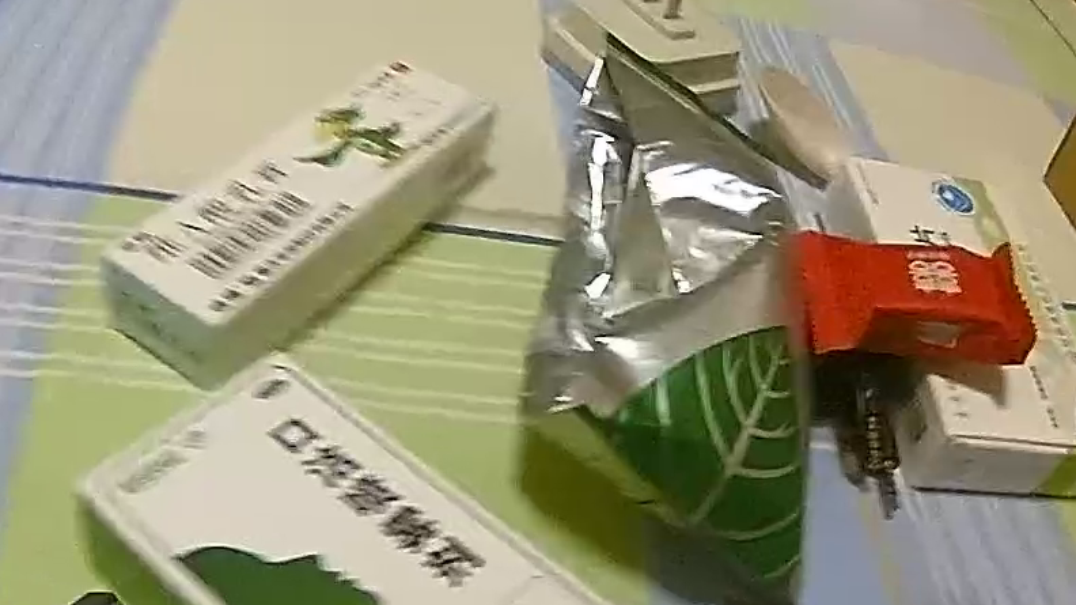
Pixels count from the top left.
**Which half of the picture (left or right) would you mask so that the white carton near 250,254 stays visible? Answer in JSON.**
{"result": "right"}

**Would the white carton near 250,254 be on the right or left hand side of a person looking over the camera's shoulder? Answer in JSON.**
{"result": "left"}

